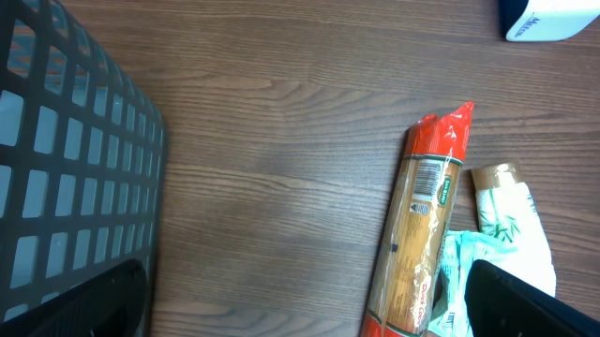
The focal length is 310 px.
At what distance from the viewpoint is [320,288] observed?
35.6 cm

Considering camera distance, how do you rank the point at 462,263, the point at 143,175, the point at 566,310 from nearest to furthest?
the point at 566,310, the point at 143,175, the point at 462,263

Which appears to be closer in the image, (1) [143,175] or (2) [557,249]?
(1) [143,175]

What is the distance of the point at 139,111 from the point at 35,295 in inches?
6.61

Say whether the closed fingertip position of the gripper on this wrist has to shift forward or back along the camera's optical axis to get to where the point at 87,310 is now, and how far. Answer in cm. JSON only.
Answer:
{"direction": "back", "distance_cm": 2.7}

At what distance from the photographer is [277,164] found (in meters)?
0.38

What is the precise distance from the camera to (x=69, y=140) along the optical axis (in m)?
0.19

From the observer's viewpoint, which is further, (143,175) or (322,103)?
(322,103)

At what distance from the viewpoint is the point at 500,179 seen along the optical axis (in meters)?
0.34

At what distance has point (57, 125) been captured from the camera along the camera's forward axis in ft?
0.58

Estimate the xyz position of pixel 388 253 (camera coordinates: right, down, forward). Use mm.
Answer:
(95, 91, 329)

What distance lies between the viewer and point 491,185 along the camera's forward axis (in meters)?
0.34

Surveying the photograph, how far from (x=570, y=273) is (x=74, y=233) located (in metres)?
0.50

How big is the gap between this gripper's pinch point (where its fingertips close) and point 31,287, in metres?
0.17

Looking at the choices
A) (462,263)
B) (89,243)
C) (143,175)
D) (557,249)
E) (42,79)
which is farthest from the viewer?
(557,249)

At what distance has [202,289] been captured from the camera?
357 millimetres

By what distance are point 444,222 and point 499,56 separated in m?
0.24

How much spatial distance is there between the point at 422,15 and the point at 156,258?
0.46 metres

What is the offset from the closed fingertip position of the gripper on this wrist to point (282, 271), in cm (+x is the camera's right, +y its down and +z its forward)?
(-2.1, 8.6, 26.3)

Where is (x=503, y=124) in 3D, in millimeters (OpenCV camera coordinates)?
(256, -58, 380)

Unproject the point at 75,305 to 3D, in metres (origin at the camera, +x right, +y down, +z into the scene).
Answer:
(-0.049, 0.030, 0.066)

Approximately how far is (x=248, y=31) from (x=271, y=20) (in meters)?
0.03

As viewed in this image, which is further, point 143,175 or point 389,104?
point 389,104

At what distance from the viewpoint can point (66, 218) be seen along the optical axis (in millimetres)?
188

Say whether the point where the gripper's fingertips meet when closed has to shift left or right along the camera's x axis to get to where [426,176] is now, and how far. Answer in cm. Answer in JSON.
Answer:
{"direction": "right", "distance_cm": 13.2}

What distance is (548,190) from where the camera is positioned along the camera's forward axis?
36.9cm

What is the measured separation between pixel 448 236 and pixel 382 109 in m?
0.17
